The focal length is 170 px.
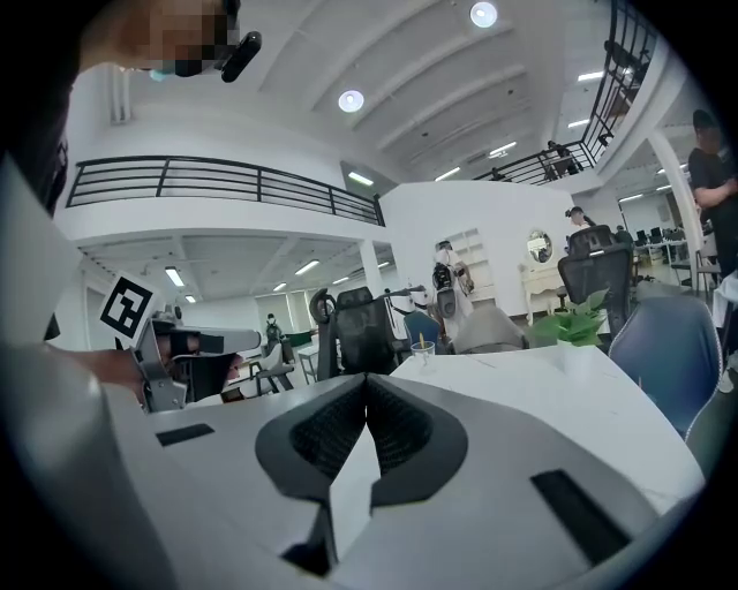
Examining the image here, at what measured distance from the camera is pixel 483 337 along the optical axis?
3.593 ft

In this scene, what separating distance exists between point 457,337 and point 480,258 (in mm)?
2328

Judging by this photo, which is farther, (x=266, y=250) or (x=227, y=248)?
(x=266, y=250)

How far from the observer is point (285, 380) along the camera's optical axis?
986 millimetres

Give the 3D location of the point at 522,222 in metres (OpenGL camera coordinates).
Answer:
(2.655, 1.192, -2.330)

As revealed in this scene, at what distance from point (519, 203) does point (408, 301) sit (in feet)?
8.831

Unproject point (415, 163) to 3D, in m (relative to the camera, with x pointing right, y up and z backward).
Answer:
(1.746, 4.908, -5.652)

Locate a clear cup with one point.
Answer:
(423,350)

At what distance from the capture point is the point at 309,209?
2941 millimetres

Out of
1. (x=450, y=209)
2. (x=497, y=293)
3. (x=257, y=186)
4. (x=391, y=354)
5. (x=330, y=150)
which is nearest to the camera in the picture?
(x=391, y=354)

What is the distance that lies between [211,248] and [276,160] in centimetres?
204.9

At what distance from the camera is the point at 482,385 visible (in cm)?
38.4

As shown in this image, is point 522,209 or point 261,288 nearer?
point 522,209

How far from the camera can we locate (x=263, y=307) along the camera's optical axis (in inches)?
239.56

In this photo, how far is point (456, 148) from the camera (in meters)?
4.861

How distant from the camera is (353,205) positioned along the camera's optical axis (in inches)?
156.16

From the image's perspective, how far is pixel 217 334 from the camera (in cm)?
15.0

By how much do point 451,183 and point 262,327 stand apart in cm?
737.2
